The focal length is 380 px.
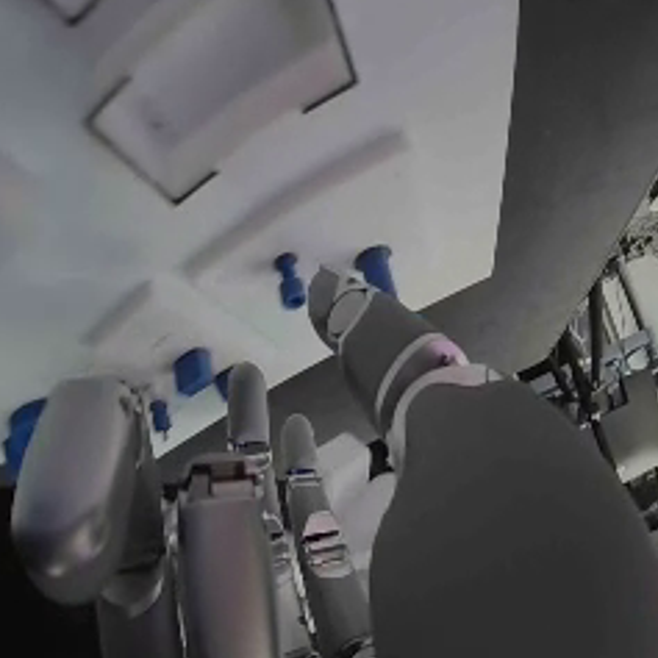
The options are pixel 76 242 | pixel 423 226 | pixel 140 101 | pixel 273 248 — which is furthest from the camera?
pixel 423 226

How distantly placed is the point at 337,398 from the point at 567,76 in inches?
12.79

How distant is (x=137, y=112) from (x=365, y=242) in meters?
0.13

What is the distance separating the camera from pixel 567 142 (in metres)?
0.18

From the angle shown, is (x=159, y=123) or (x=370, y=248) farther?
(x=370, y=248)

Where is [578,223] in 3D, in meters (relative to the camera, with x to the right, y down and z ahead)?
(0.197, -0.080, 0.261)

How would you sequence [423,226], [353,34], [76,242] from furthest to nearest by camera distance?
[423,226] → [76,242] → [353,34]

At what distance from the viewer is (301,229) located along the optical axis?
17.2 cm

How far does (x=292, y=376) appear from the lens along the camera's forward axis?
1.035ft

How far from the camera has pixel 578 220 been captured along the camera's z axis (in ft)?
0.84

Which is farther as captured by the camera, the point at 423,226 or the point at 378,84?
the point at 423,226

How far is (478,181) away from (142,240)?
0.16m

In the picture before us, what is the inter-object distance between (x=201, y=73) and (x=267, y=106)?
0.071 feet

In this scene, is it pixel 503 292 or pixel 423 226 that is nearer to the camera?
pixel 423 226

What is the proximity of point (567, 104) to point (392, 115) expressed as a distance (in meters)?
0.10

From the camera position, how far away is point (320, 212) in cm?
16.8

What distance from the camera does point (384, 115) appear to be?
0.14 meters

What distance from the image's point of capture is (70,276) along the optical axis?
146 millimetres

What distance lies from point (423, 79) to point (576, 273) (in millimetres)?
302

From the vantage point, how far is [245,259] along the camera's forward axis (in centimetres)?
17.6

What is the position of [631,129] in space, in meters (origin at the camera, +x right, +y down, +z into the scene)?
(0.178, -0.113, 0.178)

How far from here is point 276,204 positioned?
160mm

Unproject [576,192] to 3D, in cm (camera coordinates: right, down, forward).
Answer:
(16.7, -8.6, 22.5)
